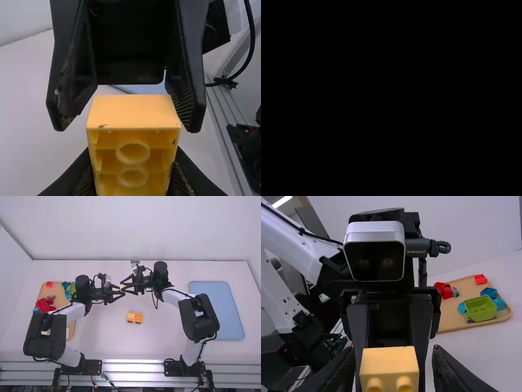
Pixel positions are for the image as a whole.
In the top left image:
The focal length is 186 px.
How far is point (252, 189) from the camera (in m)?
0.381
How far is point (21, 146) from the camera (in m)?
0.302
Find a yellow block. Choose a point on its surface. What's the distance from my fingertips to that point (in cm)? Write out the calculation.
Where the fingertips would meet: pixel (132, 151), depth ≈ 9.5 cm
Yellow block: pixel (134, 111), depth ≈ 7.2 cm
Ahead = object depth − fingertip depth = 7.2 − 9.5 = -2.3 cm
Right of the fingertips ≈ 0.1 cm
Down from the fingertips ≈ -2.4 cm
Total distance = √(ahead² + right² + down²) = √((-2.3)² + 0.1² + (-2.4)²) = 3.3 cm
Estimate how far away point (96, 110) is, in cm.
7.2
